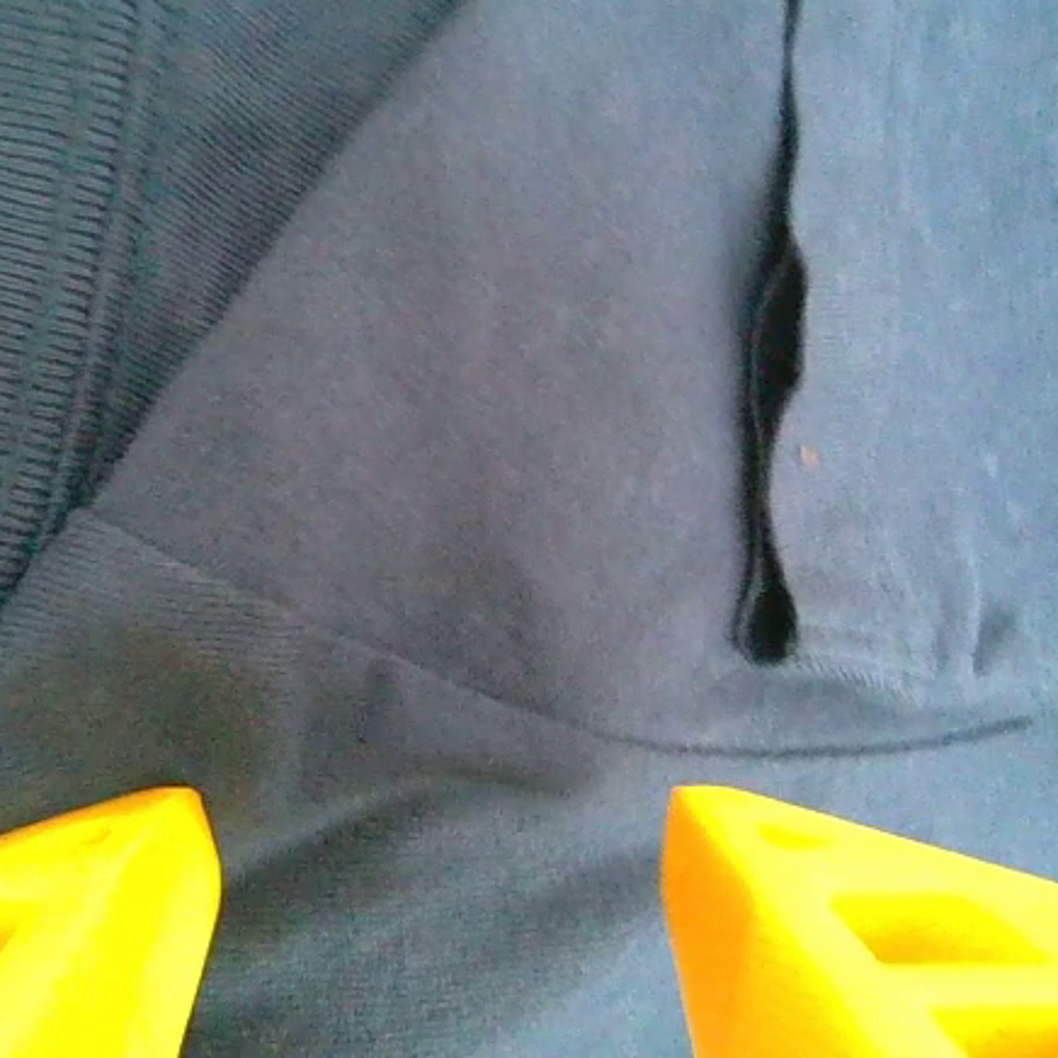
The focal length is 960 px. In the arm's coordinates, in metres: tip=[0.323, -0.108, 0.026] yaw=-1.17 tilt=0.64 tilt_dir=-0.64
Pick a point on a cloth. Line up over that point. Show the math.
Cloth: pixel (372, 554)
Where the gripper would land: (379, 800)
Error right in the image ≈ -0.001 m
Error up in the image ≈ 0.028 m
Image right, in the arm's axes = (cos(yaw), sin(yaw)) = (cos(-1.17), sin(-1.17)) = (0.390, -0.921)
Image up, in the arm's axes = (-sin(yaw), cos(yaw)) = (0.921, 0.390)
Move = error right * image right + error up * image up = -0.001 * (0.390, -0.921) + 0.028 * (0.921, 0.390) = (0.025, 0.012) m
New position = tip + move = (0.323, -0.108) + (0.025, 0.012) = (0.348, -0.096) m
Length of the move = sqrt(0.025^2 + 0.012^2) = 0.028 m
Lined up before the move (within 0.02 m)? 0.028 >= 0.02, so no
